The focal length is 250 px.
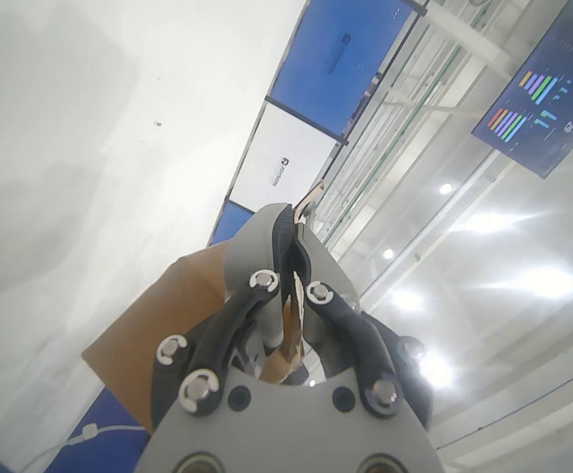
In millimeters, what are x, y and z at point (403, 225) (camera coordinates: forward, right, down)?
(4911, 2379, -223)

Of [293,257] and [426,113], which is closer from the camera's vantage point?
[293,257]

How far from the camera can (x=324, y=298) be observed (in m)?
0.089

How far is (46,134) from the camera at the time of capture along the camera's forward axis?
0.128 meters

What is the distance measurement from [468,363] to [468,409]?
925 mm

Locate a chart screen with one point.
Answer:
(544, 85)

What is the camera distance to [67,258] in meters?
0.200

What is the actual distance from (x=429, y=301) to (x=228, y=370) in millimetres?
5124

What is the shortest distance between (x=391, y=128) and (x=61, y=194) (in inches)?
222.93

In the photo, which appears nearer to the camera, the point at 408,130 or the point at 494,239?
the point at 494,239

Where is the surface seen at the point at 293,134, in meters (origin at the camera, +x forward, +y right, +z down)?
(2.871, 0.085, -1.200)

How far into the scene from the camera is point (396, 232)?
16.621 ft

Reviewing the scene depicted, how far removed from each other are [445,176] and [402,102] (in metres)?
1.528

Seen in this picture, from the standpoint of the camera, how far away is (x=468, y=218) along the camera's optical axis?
3.754 meters

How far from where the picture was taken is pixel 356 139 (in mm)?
5195

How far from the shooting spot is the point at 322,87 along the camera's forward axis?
9.110ft

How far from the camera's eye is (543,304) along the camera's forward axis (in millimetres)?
3499

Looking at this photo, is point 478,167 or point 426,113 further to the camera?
point 426,113
